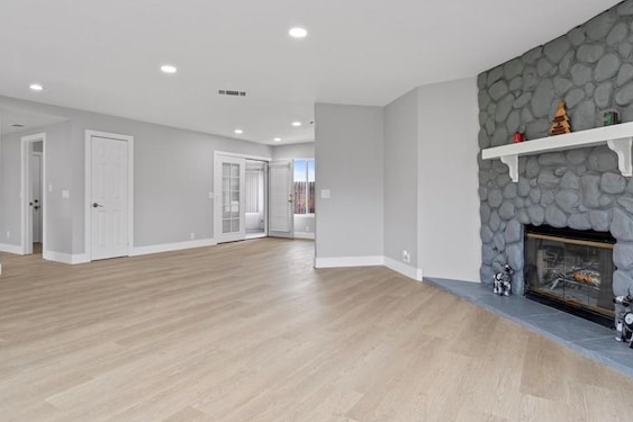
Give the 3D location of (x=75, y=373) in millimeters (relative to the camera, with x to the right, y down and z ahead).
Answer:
(-1474, 992, 2361)

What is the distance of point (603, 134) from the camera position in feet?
8.20

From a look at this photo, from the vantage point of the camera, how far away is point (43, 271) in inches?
218

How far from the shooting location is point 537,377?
2.20m

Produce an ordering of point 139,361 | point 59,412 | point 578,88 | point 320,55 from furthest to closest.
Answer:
point 320,55 → point 578,88 → point 139,361 → point 59,412

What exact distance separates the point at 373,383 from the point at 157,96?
4845 millimetres

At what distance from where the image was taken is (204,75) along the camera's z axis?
14.5 feet

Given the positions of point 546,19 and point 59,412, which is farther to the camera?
point 546,19

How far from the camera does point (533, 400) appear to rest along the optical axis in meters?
1.95

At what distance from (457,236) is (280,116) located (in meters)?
3.70

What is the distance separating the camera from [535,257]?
363cm

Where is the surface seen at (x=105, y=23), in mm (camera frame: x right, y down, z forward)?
(-1727, -1541, 3062)

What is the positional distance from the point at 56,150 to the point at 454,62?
20.9ft

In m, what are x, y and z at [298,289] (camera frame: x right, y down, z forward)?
(-0.20, 0.91, 4.35)

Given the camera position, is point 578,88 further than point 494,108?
No

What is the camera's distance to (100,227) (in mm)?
6456

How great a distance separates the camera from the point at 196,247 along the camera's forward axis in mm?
8069

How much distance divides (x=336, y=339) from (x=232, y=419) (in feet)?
3.76

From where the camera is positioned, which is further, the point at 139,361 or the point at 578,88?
the point at 578,88

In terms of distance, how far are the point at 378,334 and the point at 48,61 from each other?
4283mm

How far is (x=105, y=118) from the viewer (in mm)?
6471

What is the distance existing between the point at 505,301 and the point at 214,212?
6507 mm

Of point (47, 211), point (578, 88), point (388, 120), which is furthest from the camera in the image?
point (47, 211)
